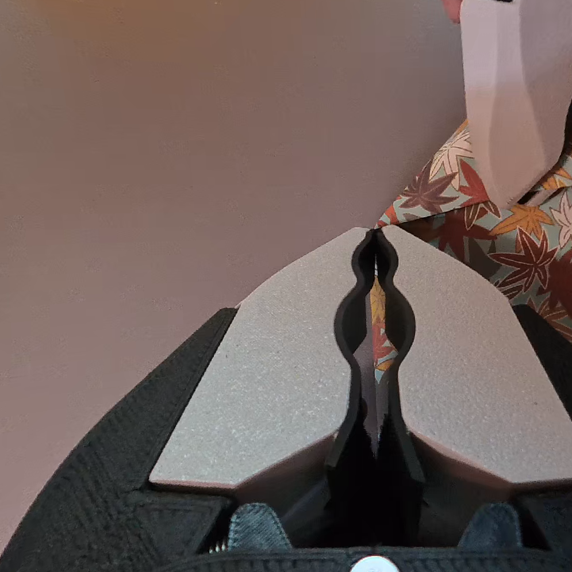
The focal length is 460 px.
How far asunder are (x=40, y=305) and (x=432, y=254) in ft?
0.538

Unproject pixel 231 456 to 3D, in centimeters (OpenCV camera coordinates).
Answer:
(-0.7, 2.4, 7.1)

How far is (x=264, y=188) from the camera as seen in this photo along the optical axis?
16.9 cm

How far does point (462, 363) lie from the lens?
0.078 metres

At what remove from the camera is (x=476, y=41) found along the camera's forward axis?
0.088 metres

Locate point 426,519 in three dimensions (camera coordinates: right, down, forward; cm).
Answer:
(3.8, 6.2, 12.0)

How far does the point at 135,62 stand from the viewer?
216 millimetres

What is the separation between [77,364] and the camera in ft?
0.626

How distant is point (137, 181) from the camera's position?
0.199 meters

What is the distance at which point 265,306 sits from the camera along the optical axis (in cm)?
9.9

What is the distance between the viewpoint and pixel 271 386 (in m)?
0.081

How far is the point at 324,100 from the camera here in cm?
16.6

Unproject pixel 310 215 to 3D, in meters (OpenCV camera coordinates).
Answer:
(0.010, -0.024, 0.158)
